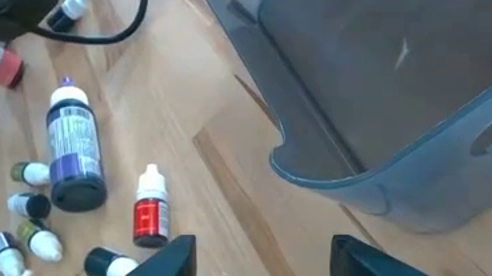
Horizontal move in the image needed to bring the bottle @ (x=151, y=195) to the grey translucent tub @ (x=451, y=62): right.
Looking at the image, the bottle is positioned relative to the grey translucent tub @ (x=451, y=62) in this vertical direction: down.
